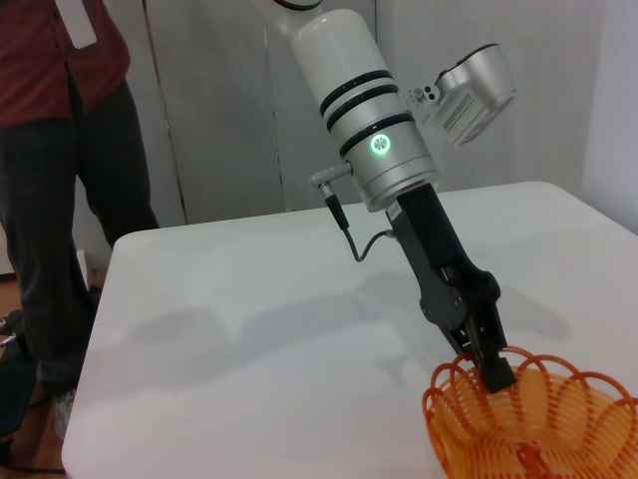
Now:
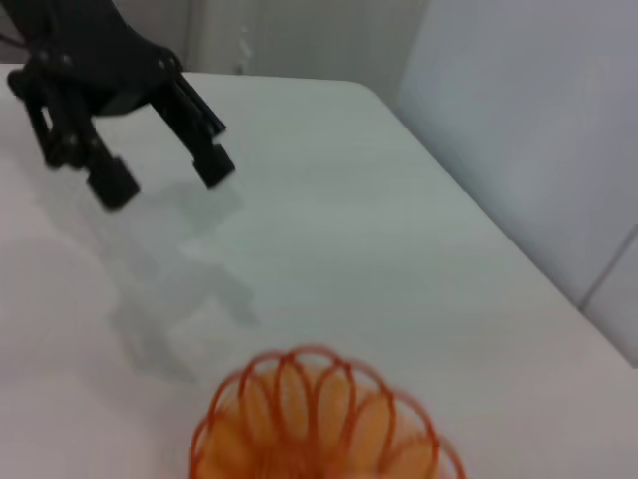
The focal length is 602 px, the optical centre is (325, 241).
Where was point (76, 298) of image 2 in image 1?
[332, 362]
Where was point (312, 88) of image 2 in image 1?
[500, 192]
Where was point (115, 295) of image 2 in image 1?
[359, 359]
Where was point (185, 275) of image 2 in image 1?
[411, 342]
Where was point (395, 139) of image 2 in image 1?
[587, 221]
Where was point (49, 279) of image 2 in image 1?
[311, 350]
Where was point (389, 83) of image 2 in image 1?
[574, 176]
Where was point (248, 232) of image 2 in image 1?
hidden
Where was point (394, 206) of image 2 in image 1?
[594, 275]
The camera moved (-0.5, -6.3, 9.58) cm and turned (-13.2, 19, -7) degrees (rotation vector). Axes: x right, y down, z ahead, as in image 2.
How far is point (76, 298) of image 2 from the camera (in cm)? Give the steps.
Same point in image 1: (332, 362)
Lens distortion: small
With the camera's turn undone = (332, 362) rotated by (13.2, -19, 7) degrees = (120, 211)
Shift in y = 211 - 298 = -87 px
Pixels from centre = 211 - 241 = -30 px
Depth = (focal length * move down - pixels from centre * move ahead) / shift = (602 * (-6.3) - (-30) * 9.58) / (-87) = (-3792.6 - (-287.4)) / (-87) = -3505.2 / (-87) = 40.3 cm
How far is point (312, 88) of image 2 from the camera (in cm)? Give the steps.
Same point in image 1: (500, 192)
Lens distortion: small
With the camera's turn undone = (500, 192) rotated by (13.2, -19, 7) degrees = (311, 61)
Shift in y = 61 - 88 = -27 px
Pixels from centre = 61 - 241 = -180 px
Depth = (focal length * move down - pixels from centre * move ahead) / shift = (602 * (-6.3) - (-180) * 9.58) / (-27) = (-3792.6 - (-1724.4)) / (-27) = -2068.2 / (-27) = 76.6 cm
